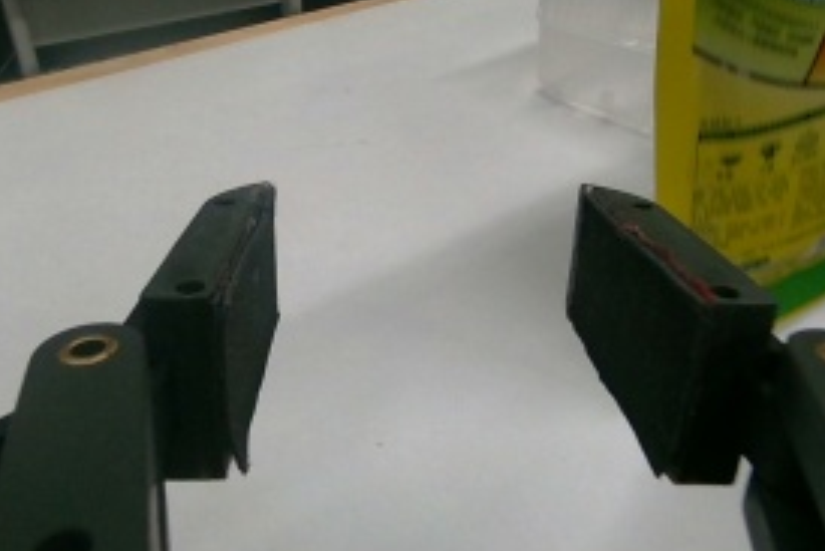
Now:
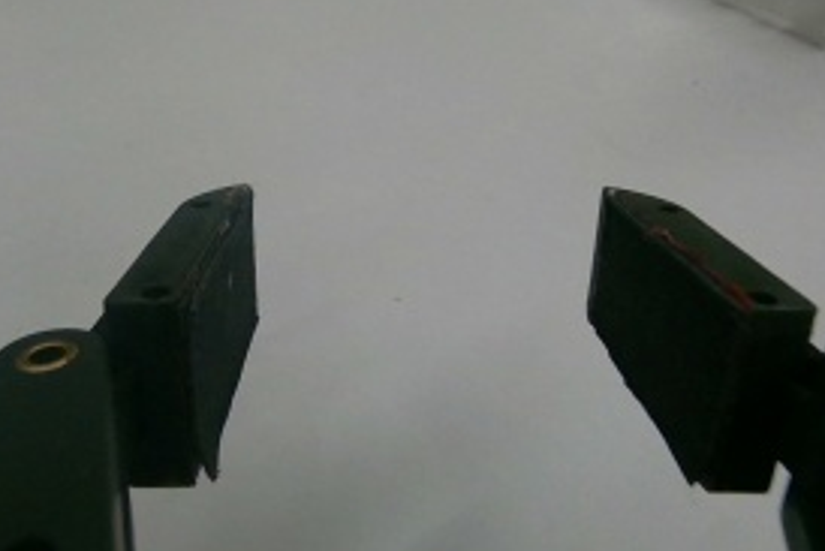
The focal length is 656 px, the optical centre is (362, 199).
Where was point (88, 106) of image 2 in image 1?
[100, 272]
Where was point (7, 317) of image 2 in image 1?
hidden
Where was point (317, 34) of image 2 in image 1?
[302, 191]
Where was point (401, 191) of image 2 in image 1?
[379, 343]
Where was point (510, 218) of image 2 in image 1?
[475, 365]
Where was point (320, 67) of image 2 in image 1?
[305, 224]
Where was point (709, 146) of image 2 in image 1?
hidden
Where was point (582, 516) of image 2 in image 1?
out of view
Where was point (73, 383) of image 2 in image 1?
on the gripper
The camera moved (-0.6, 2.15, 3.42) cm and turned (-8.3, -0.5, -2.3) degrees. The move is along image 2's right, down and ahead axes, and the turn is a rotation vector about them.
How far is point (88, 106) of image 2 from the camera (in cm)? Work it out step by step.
In image 1: (100, 272)
Lens distortion: small
Without the rotation = (100, 272) rotated by (8.3, 0.5, 2.3) degrees = (107, 166)
Shift in y = 166 − 106 = 60 px
Pixels from centre = 166 − 199 = -33 px
Depth = (focal length × move down − pixels from centre × move ahead) ÷ shift = (656 × 2.15 − (-33) × 3.42) ÷ 60 = (1410.4 − (-112.86)) ÷ 60 = 1523.26 ÷ 60 = 25.4 cm
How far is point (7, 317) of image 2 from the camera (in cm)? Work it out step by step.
In image 1: hidden, so can't triangulate
Estimated depth ≈ 17.9 cm
